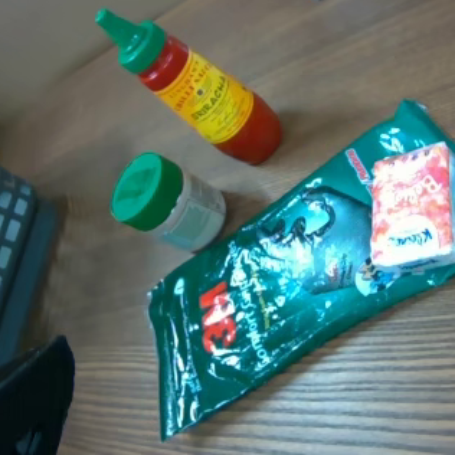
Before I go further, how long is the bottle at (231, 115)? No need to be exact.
It's about 178 mm long.
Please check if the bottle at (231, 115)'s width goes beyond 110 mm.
no
